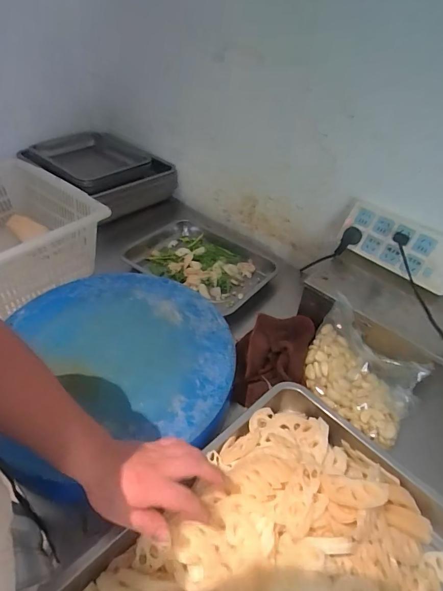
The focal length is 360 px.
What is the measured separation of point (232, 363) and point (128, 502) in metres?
0.277

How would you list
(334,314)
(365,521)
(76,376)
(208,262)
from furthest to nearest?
(208,262)
(334,314)
(76,376)
(365,521)

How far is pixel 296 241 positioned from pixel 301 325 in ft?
1.082

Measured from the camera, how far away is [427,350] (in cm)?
57.5

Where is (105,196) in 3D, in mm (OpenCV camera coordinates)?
(-342, -294, 1065)

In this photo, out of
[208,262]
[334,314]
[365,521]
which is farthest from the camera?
[208,262]

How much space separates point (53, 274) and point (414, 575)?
838mm

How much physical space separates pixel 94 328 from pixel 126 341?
0.074m

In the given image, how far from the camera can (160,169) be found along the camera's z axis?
1133mm

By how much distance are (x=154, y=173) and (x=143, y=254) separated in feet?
1.026

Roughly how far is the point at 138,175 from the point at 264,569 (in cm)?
102.9

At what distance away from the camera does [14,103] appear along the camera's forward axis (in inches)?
46.54

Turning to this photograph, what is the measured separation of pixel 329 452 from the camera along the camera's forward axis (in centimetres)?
51.5

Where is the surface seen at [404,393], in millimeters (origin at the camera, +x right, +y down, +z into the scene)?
(276, 148, 540)

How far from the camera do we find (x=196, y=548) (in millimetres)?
420

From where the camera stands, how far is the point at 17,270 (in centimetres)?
73.9

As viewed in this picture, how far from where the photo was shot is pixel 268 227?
3.326 feet

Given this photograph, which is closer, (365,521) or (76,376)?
(365,521)

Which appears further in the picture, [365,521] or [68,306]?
[68,306]

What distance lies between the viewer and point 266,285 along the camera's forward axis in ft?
2.795

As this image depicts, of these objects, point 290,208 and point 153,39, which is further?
point 290,208

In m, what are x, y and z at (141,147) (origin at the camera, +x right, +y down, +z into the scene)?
(-0.269, -0.496, 1.204)

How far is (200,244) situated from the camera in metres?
0.986
